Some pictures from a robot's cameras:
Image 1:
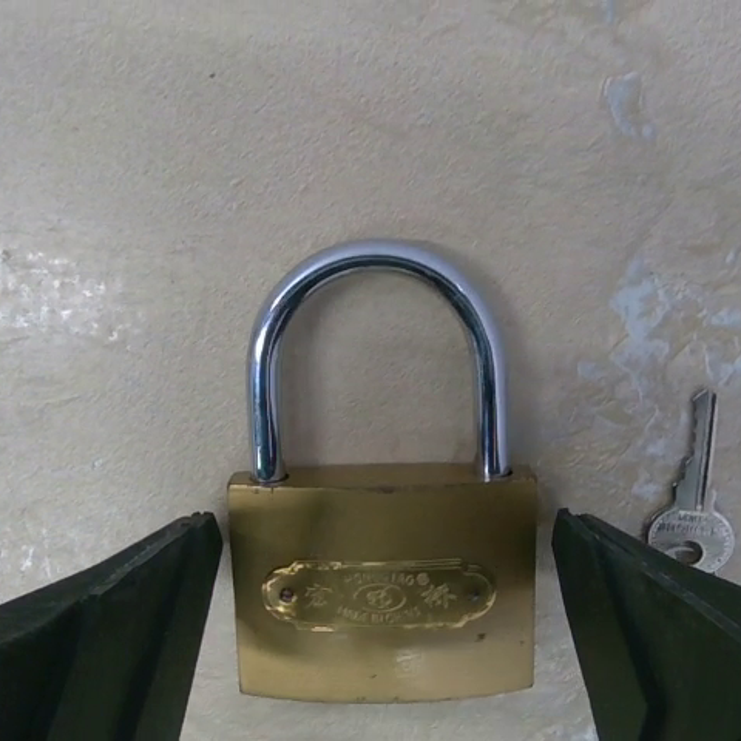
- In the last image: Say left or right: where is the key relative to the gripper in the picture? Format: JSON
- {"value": "right"}
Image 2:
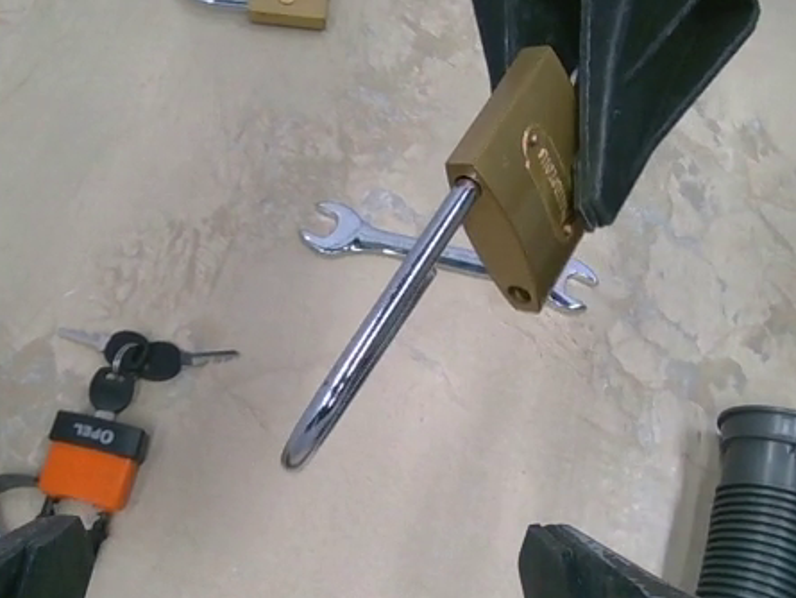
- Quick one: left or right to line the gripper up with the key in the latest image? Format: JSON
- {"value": "left"}
